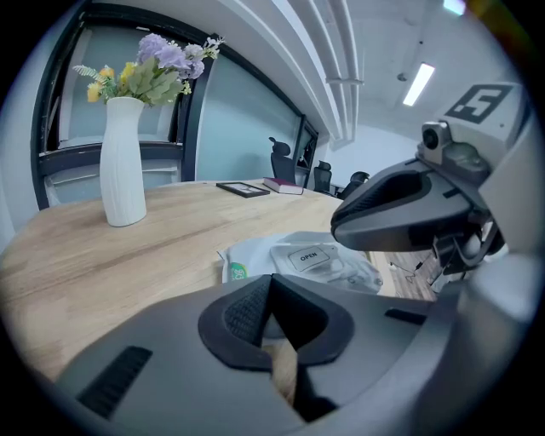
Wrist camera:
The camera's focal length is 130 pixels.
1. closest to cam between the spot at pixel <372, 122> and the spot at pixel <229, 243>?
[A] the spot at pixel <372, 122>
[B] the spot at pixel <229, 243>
B
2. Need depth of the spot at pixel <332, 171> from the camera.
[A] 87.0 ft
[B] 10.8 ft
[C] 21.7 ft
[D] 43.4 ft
B
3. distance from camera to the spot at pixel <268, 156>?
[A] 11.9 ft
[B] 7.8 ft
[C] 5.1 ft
C
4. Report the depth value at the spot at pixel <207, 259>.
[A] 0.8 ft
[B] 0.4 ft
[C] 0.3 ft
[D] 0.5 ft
D
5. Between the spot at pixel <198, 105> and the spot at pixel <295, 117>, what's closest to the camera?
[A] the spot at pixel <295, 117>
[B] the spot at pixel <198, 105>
B
